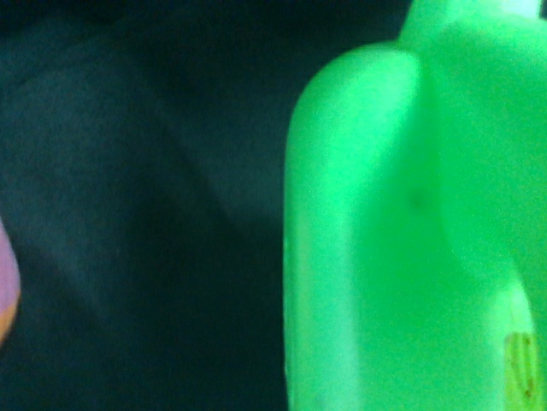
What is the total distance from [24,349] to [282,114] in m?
0.160

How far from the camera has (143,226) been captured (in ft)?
0.790

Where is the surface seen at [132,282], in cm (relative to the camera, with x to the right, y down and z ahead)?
(-6.5, 3.5, 24.1)

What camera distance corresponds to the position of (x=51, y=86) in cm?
24.0

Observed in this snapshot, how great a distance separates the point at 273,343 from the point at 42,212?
122mm

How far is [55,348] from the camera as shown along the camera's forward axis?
0.240 meters

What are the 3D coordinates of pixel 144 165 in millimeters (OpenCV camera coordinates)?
(-60, -19, 241)

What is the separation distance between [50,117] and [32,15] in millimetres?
46

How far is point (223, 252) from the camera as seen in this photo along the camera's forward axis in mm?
241

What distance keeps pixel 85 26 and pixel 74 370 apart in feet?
0.517

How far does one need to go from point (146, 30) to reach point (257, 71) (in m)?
0.054

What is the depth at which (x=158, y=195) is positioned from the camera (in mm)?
241

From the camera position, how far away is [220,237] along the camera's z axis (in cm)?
24.1

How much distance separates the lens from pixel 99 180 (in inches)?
9.48

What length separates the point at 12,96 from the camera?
0.240m

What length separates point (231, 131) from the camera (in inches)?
9.48

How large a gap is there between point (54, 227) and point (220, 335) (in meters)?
0.091

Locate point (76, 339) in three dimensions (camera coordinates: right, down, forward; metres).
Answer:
(-0.091, 0.061, 0.241)
